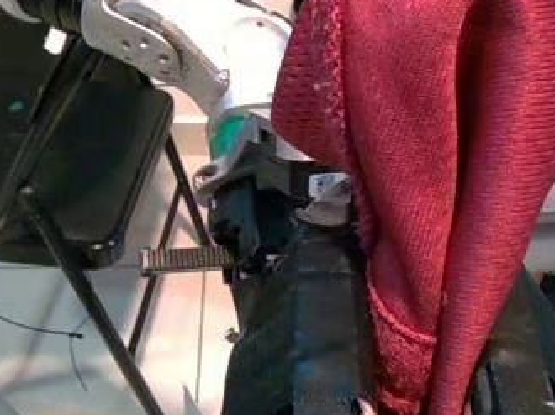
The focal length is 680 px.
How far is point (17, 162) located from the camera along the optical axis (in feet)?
2.563

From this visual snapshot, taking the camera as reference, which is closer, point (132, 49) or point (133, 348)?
point (132, 49)

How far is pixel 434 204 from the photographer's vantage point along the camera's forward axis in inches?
2.77

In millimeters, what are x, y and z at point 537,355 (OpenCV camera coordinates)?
(25, 14, 67)

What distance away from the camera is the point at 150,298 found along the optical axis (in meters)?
1.172

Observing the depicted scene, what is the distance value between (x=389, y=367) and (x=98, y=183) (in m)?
0.865

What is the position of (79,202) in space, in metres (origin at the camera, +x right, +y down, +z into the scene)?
(-0.247, -0.009, 0.880)

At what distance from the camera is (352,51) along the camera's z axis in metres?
0.075

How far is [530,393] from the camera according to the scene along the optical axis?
64 millimetres

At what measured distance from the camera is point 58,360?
1.082m

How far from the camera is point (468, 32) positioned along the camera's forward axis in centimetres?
6.7

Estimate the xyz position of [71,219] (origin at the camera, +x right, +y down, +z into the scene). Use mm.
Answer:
(-253, 12, 867)

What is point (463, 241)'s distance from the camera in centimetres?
6.8

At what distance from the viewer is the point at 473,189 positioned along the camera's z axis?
0.070 m

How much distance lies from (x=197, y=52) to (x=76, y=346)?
890mm

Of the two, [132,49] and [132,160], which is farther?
[132,160]

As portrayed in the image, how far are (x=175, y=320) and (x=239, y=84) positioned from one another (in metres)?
0.897

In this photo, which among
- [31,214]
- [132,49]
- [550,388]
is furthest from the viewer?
[31,214]

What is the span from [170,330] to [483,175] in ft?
3.574

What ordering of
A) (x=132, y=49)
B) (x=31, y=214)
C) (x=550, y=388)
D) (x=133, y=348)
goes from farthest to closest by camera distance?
(x=133, y=348) → (x=31, y=214) → (x=132, y=49) → (x=550, y=388)

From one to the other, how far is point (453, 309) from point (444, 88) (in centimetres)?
2.3
